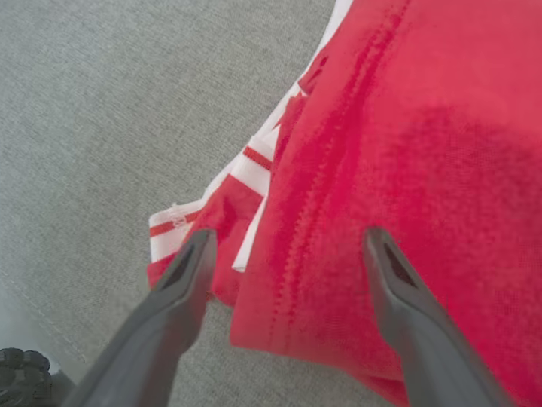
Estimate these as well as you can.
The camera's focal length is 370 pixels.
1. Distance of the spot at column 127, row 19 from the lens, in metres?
0.206 m
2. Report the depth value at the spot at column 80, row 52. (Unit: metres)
0.207 m
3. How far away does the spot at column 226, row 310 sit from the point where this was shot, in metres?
0.144 m
